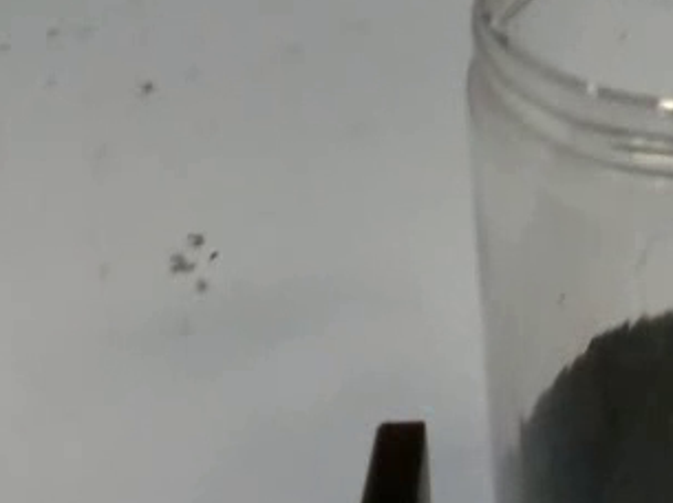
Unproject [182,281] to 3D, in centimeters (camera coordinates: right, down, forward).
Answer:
(-4.6, 0.9, 41.2)

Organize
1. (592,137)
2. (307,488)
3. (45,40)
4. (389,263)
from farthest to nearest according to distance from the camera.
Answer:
1. (45,40)
2. (389,263)
3. (307,488)
4. (592,137)

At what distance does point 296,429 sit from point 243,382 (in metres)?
0.02

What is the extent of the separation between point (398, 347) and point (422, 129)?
98mm

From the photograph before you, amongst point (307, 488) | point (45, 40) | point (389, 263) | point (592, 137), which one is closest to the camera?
point (592, 137)

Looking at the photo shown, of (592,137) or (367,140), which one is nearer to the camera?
(592,137)

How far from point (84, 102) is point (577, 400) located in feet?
1.02

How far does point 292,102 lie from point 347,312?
4.10 inches

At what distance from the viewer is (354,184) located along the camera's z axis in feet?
1.42

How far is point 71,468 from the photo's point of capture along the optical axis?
366 mm

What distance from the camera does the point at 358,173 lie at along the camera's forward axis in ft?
1.43

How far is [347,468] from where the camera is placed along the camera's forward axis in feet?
1.16

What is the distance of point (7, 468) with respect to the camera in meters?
0.37

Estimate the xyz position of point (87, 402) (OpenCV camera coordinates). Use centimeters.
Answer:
(-6.9, 4.2, 38.2)

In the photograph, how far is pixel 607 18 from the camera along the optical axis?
21.0 cm

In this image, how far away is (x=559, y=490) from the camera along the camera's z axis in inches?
8.96

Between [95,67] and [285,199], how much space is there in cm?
10.9

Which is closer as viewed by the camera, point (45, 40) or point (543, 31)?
point (543, 31)

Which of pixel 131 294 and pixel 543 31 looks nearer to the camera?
pixel 543 31

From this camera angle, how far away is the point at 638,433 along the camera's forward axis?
0.21 metres

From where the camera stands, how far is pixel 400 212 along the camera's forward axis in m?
0.42

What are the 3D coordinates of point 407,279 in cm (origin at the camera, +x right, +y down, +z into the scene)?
(2.1, 0.8, 39.8)

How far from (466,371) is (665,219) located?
0.20 m
